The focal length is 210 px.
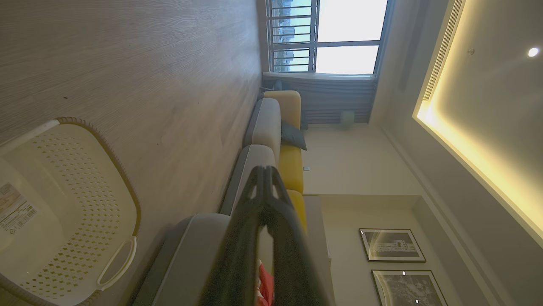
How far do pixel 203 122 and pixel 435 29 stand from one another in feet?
12.60

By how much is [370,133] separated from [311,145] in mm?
1307

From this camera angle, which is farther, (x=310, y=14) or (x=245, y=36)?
(x=310, y=14)

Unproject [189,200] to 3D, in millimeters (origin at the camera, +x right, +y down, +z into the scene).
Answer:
(-399, 272, 1039)

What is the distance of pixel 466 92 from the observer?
2.70 m

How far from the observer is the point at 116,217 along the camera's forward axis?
46.2 cm

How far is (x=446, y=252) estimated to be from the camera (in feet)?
7.44

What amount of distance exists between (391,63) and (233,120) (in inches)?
137.58

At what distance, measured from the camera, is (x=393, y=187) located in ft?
9.24

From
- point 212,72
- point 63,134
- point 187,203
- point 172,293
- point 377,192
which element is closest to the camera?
point 63,134

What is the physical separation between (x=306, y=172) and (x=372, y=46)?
3.04 metres

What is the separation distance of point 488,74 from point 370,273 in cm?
277.1

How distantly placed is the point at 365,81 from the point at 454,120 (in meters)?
1.62

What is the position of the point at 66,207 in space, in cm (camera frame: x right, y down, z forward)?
(-44.0, 13.2, 43.3)

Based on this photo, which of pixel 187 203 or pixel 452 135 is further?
pixel 452 135

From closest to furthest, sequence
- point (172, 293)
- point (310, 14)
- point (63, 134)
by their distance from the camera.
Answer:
point (63, 134) < point (172, 293) < point (310, 14)

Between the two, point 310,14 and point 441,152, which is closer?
point 441,152

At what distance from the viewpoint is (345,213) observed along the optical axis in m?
2.89

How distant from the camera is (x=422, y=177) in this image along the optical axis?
2965mm

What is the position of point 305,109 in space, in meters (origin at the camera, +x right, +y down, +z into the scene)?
(0.740, -0.753, 4.292)

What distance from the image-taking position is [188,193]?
3.384 feet

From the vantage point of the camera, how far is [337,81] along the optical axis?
3992 millimetres

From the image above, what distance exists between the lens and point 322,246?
2.15 m
